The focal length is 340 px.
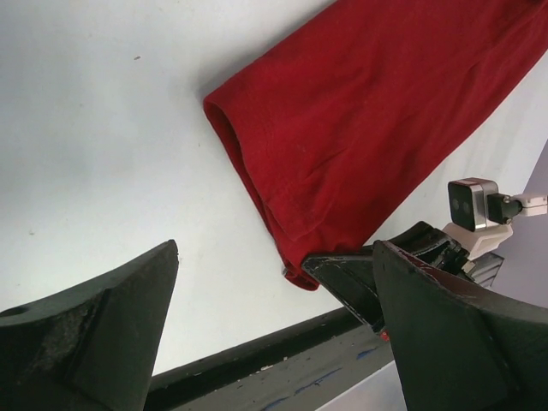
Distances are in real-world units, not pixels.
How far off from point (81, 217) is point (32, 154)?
0.037 meters

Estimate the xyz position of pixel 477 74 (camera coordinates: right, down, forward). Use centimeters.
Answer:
(21.5, -14.4, 35.6)

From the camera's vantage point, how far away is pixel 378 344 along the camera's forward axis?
19.33 inches

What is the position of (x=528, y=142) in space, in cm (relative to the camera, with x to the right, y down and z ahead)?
(44.3, -11.5, 58.2)

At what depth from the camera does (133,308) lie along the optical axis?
0.336 ft

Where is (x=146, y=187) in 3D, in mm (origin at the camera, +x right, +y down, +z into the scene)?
(-73, -12, 187)

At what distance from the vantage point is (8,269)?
6.18 inches

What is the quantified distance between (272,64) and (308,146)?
6.5 cm

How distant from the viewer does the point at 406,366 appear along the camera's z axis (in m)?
0.111

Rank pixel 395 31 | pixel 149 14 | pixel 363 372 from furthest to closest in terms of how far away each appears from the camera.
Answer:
1. pixel 363 372
2. pixel 395 31
3. pixel 149 14

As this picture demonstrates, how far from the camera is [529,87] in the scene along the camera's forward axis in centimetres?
48.5

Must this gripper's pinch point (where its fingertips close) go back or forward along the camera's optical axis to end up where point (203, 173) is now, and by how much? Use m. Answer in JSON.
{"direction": "forward", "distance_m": 0.058}

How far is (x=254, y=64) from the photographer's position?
195 millimetres

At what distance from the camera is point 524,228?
74.5cm

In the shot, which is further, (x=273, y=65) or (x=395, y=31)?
(x=395, y=31)

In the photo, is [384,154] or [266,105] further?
[384,154]

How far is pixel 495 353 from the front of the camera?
0.215 feet

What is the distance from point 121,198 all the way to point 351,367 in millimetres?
405

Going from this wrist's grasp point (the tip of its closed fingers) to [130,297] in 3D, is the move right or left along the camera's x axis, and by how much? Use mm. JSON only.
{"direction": "left", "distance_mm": 43}

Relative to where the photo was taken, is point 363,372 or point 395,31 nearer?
point 395,31

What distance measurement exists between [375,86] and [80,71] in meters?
0.210

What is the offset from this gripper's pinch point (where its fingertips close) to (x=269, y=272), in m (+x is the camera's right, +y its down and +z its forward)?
(-0.005, 0.037, 0.132)

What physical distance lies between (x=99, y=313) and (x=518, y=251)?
2.980 ft

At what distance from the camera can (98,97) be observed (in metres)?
0.156

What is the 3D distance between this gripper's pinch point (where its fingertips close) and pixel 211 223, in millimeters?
87

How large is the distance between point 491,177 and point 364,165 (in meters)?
0.353

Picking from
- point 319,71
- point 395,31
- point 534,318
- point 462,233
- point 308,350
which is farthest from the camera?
point 308,350
